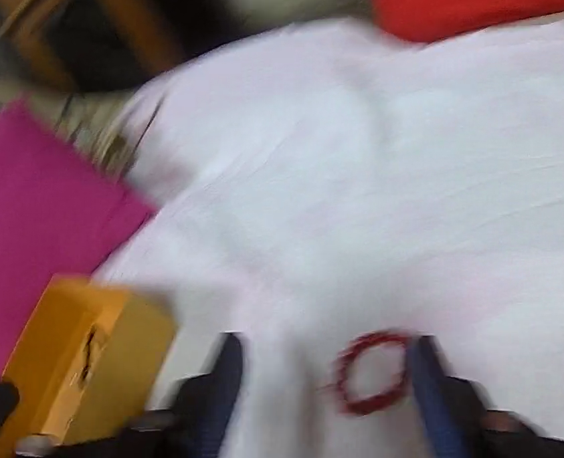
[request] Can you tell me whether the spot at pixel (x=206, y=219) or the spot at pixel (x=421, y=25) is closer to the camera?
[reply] The spot at pixel (x=206, y=219)
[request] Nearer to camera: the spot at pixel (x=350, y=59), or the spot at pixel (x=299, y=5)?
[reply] The spot at pixel (x=350, y=59)
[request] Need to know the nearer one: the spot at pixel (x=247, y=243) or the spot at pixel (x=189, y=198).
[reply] The spot at pixel (x=247, y=243)
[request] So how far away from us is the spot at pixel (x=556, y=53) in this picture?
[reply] About 14.9 inches
